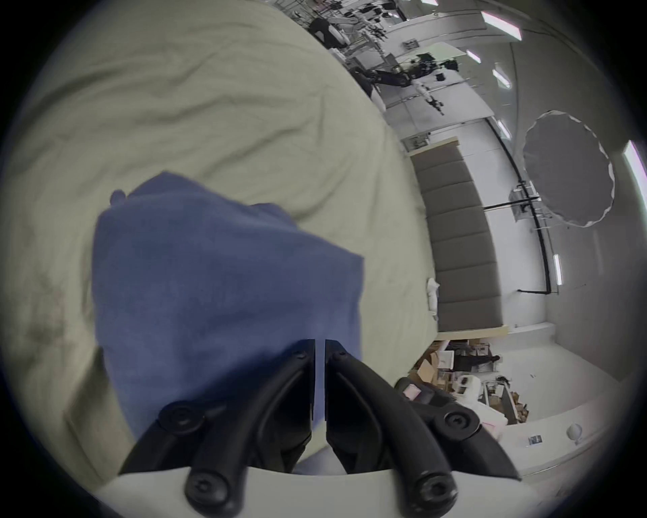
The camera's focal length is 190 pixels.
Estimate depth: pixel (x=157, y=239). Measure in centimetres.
8.0cm
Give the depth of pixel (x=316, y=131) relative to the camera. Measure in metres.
0.256m
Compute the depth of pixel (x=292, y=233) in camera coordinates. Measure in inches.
6.3in
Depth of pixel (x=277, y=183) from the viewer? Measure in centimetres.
17.8cm
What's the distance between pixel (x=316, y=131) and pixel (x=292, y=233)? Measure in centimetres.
20.4cm
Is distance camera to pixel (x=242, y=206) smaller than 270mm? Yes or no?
Yes
